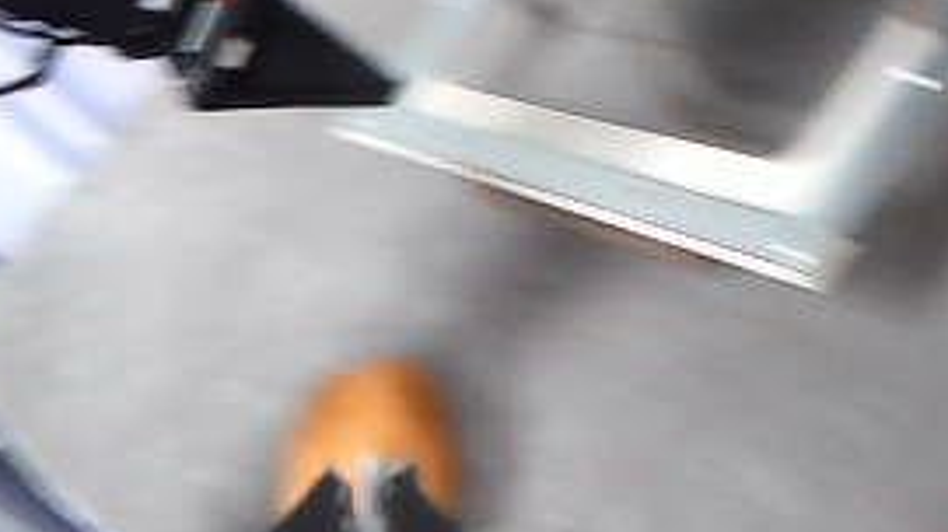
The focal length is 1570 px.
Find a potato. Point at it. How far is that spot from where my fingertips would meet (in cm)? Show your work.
Where the fingertips would meet: pixel (376, 504), depth ≈ 13.4 cm
Potato: pixel (376, 428), depth ≈ 58.1 cm
Ahead = object depth - fingertip depth = 58.1 - 13.4 = 44.7 cm
Right of the fingertips ≈ -0.1 cm
Down from the fingertips ≈ 5.9 cm
Distance = √(ahead² + right² + down²) = √(44.7² + (-0.1)² + 5.9²) = 45.1 cm
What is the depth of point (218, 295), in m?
0.806
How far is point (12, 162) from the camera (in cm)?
169.6
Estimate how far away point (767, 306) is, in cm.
57.4
